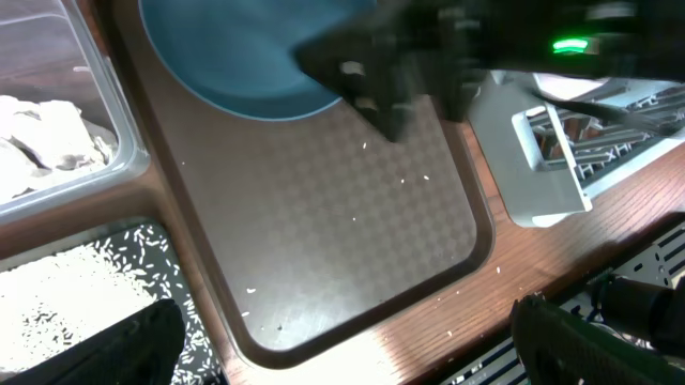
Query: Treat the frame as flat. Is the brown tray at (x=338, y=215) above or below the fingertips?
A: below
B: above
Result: B: above
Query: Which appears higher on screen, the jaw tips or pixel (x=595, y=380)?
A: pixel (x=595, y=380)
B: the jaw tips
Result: B: the jaw tips
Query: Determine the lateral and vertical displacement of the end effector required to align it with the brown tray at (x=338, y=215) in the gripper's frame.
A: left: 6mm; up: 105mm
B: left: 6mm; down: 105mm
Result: B: left: 6mm; down: 105mm
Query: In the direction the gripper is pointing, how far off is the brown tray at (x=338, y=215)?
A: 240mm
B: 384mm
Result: A: 240mm
